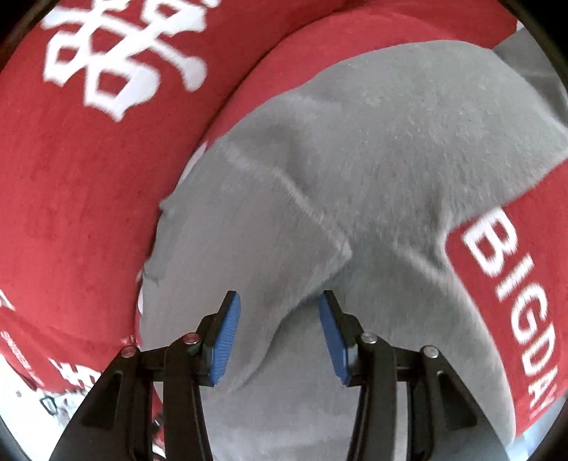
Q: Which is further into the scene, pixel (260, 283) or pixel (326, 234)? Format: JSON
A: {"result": "pixel (260, 283)"}
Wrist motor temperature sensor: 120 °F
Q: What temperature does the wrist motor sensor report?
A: The wrist motor sensor reports 120 °F.
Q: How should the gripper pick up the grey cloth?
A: Pinch a raised fold gently, then lift slowly.
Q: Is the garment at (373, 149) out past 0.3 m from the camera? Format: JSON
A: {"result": false}
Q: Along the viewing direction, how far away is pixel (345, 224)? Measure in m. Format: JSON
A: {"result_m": 0.117}
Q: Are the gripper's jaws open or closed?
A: Open
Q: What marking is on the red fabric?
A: It has white printed lettering and characters on it.
